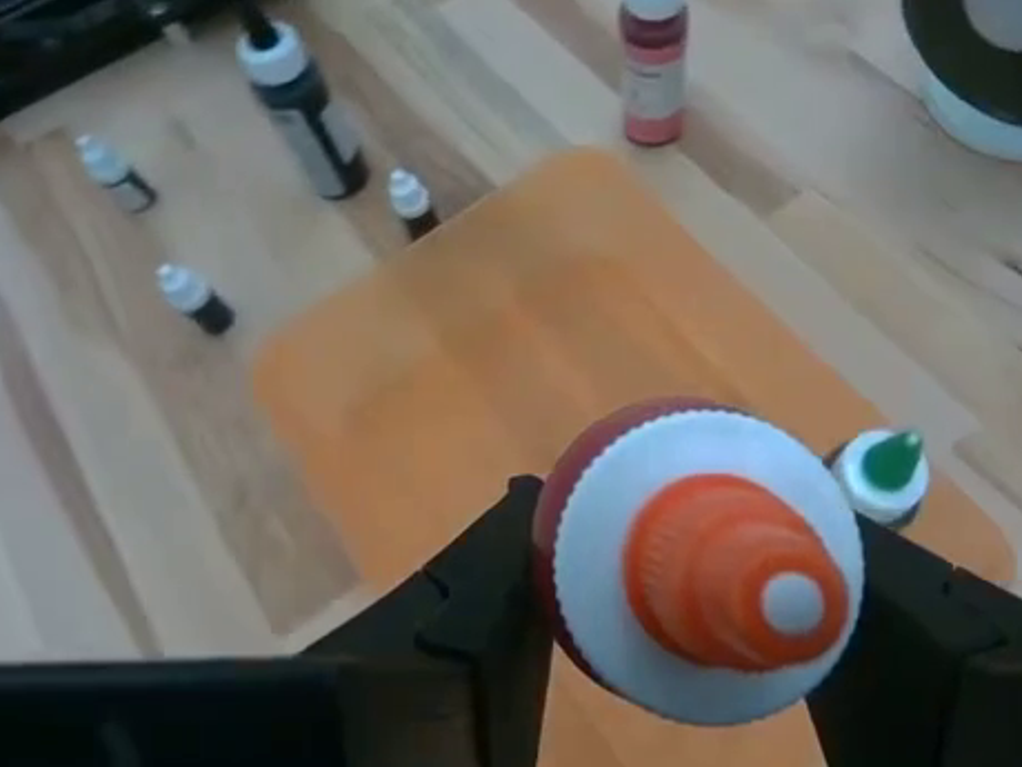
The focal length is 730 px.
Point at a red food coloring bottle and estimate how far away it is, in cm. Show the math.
Pixel: (663, 130)
Edge pixels: (625, 61), (685, 61)
Size in the image = 685 − 625 = 60 px
Actual size ≈ 3.0 cm
Distance from the camera = focal length × actual size ÷ size in the image = 730 × 3.0 ÷ 60 = 36.5 cm
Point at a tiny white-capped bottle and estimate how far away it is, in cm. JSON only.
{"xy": [109, 167], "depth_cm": 39.8}
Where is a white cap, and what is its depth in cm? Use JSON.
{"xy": [409, 201], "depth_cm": 36.8}
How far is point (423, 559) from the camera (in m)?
0.323
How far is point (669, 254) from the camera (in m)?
0.384
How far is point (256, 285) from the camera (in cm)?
39.5
